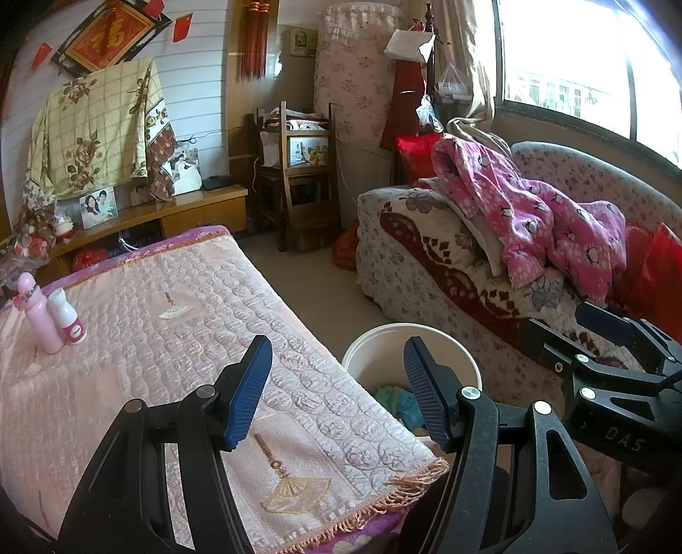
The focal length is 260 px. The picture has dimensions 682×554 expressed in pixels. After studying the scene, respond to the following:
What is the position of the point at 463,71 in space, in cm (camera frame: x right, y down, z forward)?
(73.4, -120.2, 103.3)

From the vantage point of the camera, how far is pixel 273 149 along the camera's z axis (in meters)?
1.429

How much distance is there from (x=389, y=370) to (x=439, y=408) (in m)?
0.555

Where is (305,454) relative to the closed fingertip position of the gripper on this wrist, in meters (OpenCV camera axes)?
(-0.034, 0.151, 0.102)

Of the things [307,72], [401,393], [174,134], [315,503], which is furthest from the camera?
[307,72]

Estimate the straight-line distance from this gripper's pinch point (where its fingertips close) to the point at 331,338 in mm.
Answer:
914

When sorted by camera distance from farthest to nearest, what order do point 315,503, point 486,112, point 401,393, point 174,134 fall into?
point 174,134, point 486,112, point 401,393, point 315,503

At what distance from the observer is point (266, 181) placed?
5.002ft

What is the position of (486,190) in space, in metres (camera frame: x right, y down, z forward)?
(0.428, -0.255, 0.640)

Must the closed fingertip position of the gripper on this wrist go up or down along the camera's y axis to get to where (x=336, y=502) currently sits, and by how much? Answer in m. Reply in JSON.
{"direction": "down", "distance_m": 0.181}

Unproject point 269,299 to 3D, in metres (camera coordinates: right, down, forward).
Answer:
(-0.124, 0.038, 0.466)

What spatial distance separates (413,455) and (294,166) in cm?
149.3

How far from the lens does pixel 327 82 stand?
138.0 centimetres

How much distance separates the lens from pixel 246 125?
59.02 inches

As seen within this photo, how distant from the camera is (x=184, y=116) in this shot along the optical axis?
1233 mm

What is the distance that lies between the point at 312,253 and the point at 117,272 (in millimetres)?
1179

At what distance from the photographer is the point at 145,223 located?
1.195 meters

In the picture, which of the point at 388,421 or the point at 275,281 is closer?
the point at 388,421

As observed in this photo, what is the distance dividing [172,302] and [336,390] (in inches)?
14.23

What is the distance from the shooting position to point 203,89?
1.210m

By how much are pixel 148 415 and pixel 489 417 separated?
4.34 inches

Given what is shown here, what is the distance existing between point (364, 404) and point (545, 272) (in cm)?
66.7

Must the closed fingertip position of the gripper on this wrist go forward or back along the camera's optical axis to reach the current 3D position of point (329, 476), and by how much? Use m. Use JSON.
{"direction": "forward", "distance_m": 0.081}

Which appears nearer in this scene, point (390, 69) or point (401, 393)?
point (401, 393)

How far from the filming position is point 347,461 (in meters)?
0.226

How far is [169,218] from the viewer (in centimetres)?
121.5

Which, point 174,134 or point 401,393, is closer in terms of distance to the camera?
point 401,393
